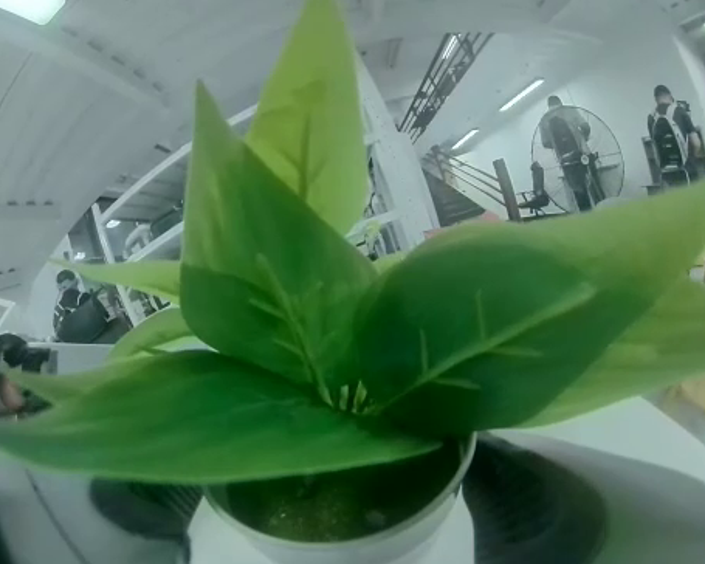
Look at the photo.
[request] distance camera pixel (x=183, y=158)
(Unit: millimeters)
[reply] 1144mm.
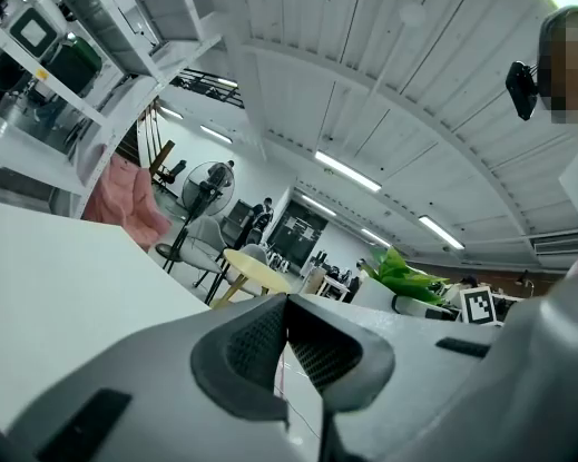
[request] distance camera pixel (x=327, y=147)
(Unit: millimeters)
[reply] 2796mm.
